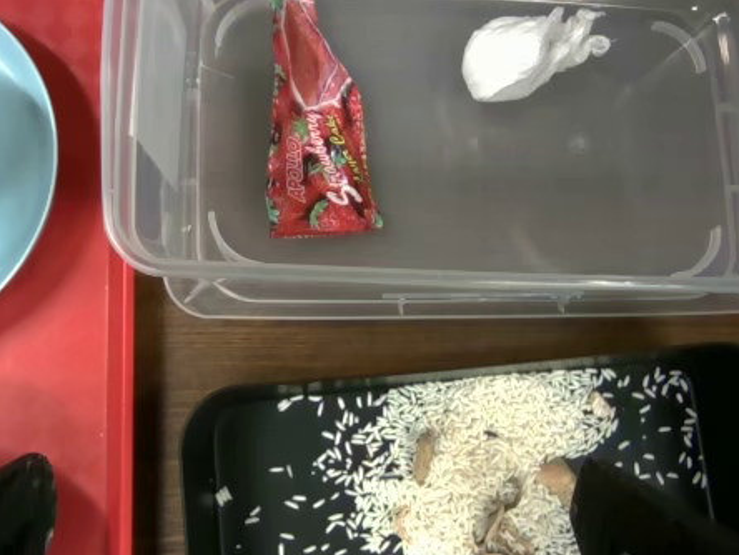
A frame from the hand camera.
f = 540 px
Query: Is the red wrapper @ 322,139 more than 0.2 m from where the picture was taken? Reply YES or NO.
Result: YES
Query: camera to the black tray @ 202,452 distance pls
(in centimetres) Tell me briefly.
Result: The distance from the camera to the black tray @ 202,452 is 24.6 cm.
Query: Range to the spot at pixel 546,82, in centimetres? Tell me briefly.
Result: Seen from the camera, the spot at pixel 546,82 lies at a depth of 31.3 cm.
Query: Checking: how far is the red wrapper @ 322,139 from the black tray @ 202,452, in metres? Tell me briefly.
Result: As the crow flies, the red wrapper @ 322,139 to the black tray @ 202,452 is 0.162 m.
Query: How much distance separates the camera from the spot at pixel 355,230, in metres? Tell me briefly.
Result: The spot at pixel 355,230 lies at roughly 0.268 m from the camera.
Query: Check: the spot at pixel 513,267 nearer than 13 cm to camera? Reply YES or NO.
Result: NO
